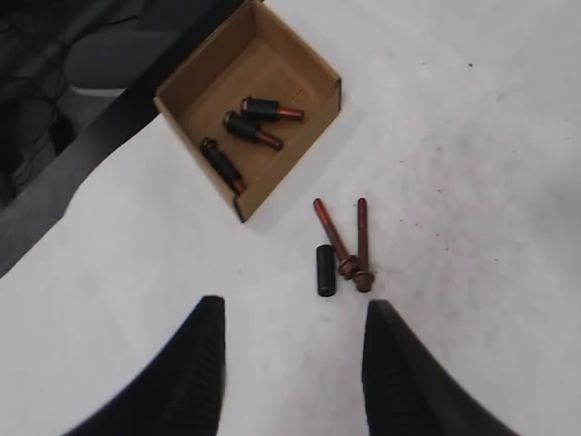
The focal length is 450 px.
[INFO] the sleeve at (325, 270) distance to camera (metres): 0.386
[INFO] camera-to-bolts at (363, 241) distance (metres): 0.394
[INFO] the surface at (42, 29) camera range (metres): 1.620
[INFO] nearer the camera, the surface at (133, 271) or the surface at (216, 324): surface at (216, 324)
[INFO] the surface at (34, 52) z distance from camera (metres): 1.576
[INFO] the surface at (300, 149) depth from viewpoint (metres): 0.441
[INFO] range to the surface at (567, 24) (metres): 0.466
